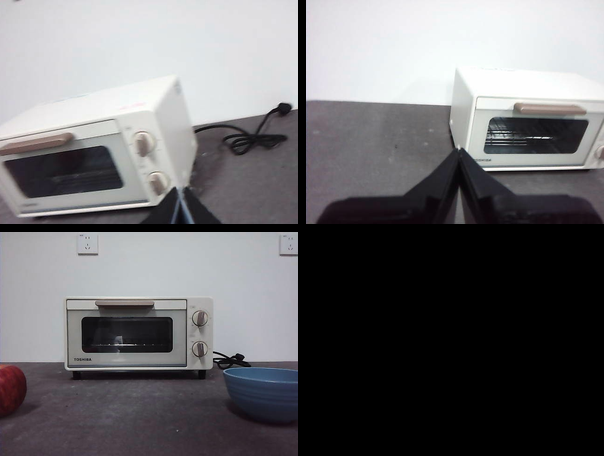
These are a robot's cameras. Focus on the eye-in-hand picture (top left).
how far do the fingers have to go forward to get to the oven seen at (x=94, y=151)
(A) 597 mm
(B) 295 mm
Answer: (B) 295 mm
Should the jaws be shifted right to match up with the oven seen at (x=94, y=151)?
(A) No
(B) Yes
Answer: (A) No
